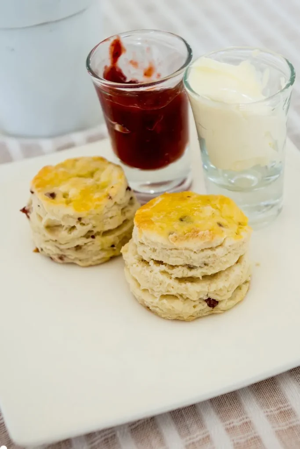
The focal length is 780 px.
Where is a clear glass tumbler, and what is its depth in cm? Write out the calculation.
Pixel: (243, 125)
Edge pixels: (232, 47), (254, 225)
Size in pixels = sqrt((254 - 232)**2 + (225 - 47)**2) = 179 px
Real size ~ 7.3 cm
Distance = focal length * real size / size in pixels = 780 * 7.3 / 179 = 31.8 cm
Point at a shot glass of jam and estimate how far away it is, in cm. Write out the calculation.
Pixel: (146, 106)
Edge pixels: (132, 31), (160, 194)
Size in pixels = sqrt((160 - 132)**2 + (194 - 31)**2) = 165 px
Real size ~ 7.4 cm
Distance = focal length * real size / size in pixels = 780 * 7.4 / 165 = 35.0 cm
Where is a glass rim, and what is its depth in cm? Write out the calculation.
Pixel: (242, 48)
Edge pixels: (183, 81), (295, 71)
Size in pixels = sqrt((295 - 183)**2 + (81 - 71)**2) = 112 px
Real size ~ 4.4 cm
Distance = focal length * real size / size in pixels = 780 * 4.4 / 112 = 30.6 cm
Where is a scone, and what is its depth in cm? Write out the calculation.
Pixel: (189, 255)
Edge pixels: (150, 309), (229, 199)
Size in pixels = sqrt((229 - 150)**2 + (309 - 199)**2) = 135 px
Real size ~ 5.1 cm
Distance = focal length * real size / size in pixels = 780 * 5.1 / 135 = 29.5 cm
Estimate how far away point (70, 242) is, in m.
0.315
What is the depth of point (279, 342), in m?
0.281
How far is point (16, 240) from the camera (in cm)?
33.7
